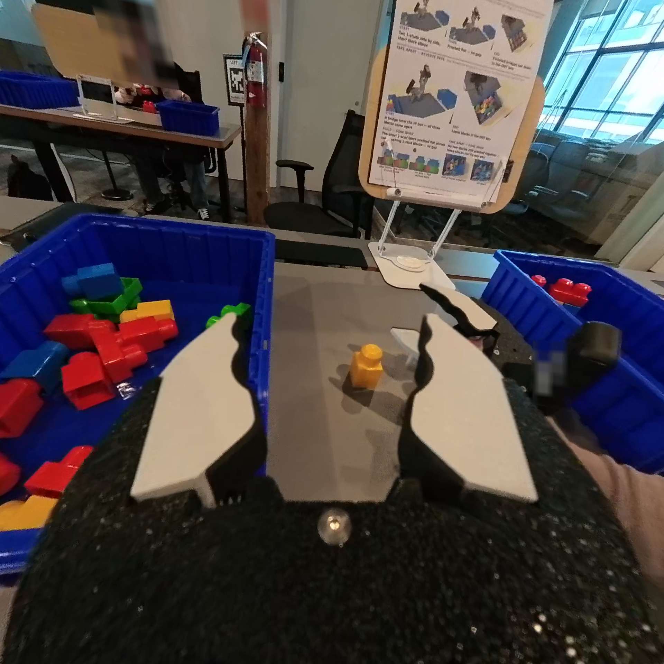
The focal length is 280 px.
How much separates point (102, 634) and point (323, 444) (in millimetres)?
278

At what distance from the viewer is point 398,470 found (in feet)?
0.970

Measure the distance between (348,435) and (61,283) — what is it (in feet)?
1.256

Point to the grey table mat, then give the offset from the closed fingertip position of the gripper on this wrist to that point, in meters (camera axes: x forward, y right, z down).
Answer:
(323, 431), offset (0.172, -0.010, 0.122)

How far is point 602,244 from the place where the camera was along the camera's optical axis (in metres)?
3.421

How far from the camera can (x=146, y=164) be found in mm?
1847

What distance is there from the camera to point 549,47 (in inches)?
164.85

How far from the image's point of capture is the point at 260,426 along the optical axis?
0.072 meters

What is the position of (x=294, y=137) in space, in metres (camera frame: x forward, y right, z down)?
(3.357, -0.448, -2.340)

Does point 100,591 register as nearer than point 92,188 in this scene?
Yes

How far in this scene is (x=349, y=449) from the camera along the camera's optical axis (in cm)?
30.4

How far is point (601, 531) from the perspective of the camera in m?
0.053

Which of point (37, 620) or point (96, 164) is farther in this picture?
point (96, 164)

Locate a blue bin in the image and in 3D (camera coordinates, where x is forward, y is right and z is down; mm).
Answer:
(264,323), at (285, -69, -9)

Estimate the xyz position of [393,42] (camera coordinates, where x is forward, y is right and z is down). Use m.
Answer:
(0.455, 0.100, -0.473)

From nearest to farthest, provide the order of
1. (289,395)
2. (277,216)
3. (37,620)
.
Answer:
(37,620) → (289,395) → (277,216)

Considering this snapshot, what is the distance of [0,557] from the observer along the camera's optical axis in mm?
137

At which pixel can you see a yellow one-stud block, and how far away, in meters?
(366, 366), 0.349 meters

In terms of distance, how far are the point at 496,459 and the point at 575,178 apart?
4.660 metres

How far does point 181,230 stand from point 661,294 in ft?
4.062

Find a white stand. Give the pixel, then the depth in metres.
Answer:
(413, 266), 0.664 metres
